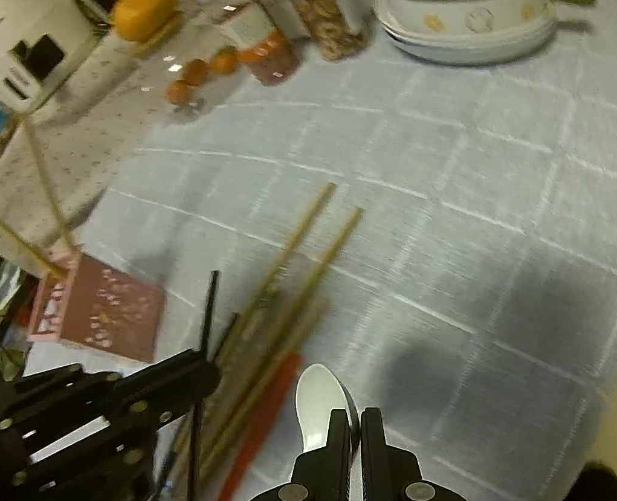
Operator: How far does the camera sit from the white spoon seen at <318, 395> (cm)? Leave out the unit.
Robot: 14.5
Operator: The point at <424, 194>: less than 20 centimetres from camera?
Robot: no
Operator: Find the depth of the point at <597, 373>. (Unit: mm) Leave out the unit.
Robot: 148
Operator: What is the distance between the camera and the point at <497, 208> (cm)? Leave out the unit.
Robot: 22.0
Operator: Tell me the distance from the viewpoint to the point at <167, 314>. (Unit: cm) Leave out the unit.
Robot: 31.6
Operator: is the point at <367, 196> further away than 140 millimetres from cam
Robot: yes
